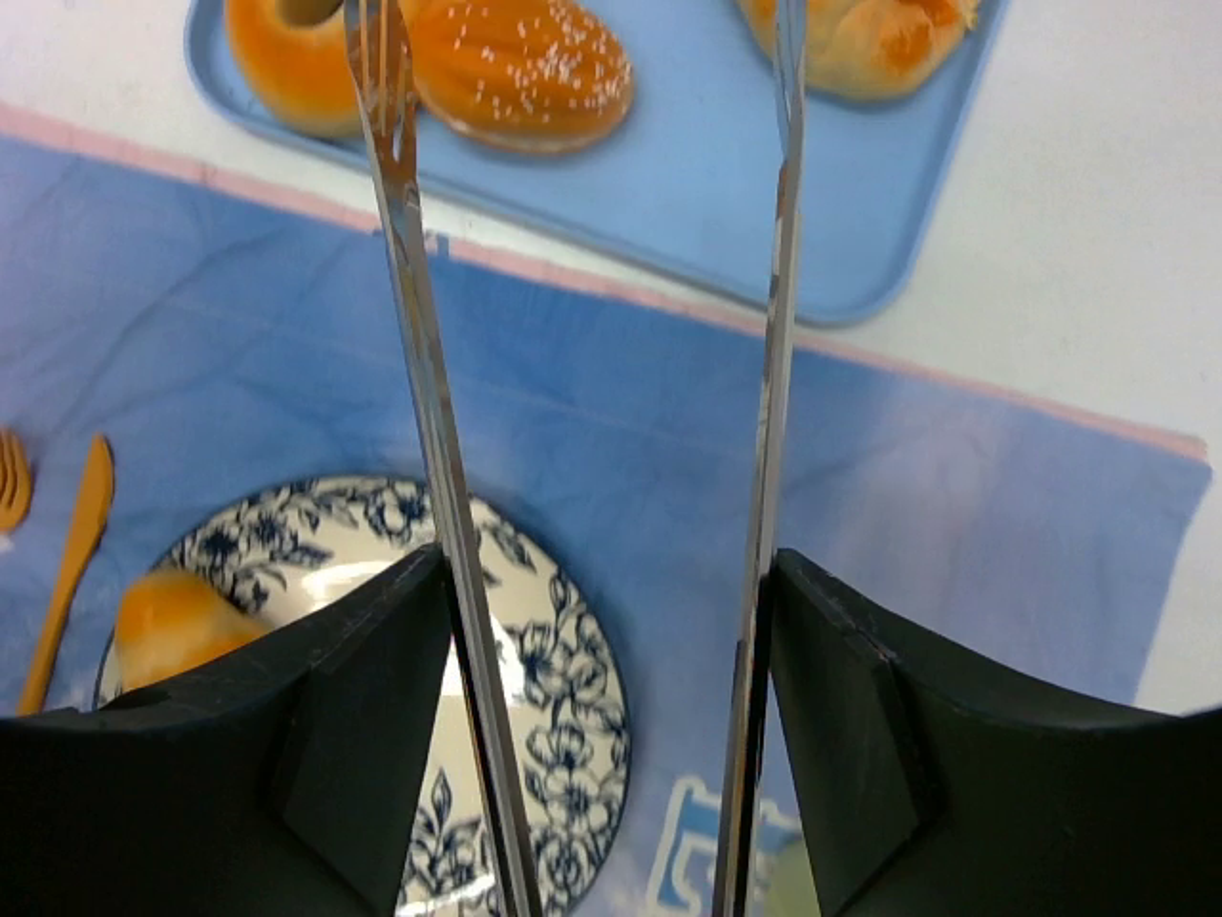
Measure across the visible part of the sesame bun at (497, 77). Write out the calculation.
Actual span ~ 7.9 cm
Edge pixels: (415, 77), (632, 77)
Span in pixels = 632 - 415 = 217 px
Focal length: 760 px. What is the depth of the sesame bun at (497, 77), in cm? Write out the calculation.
Depth = focal length * actual span / span in pixels = 760 * 7.9 / 217 = 27.7 cm
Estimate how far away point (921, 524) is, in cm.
31.0
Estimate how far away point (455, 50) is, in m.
0.258
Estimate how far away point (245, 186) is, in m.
0.311
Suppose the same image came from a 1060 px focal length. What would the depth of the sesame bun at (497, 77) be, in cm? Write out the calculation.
Depth = focal length * actual span / span in pixels = 1060 * 7.9 / 217 = 38.6 cm
